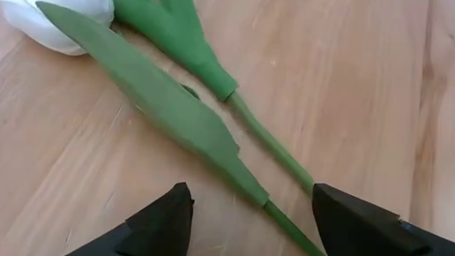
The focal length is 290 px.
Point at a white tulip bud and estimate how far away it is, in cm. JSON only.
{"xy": [91, 2], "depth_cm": 11.3}
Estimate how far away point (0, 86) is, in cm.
11.1
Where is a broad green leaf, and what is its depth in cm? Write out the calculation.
Pixel: (177, 112)
Edge pixels: (143, 112), (171, 78)
Span in pixels = sqrt((171 - 143)**2 + (112 - 78)**2) = 44 px
Actual span ~ 1.6 cm
Distance from the camera = focal length * actual span / span in pixels = 290 * 1.6 / 44 = 10.5 cm
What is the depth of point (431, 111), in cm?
13.1
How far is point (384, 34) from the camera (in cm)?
14.6
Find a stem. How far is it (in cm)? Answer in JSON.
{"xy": [280, 154], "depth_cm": 11.2}
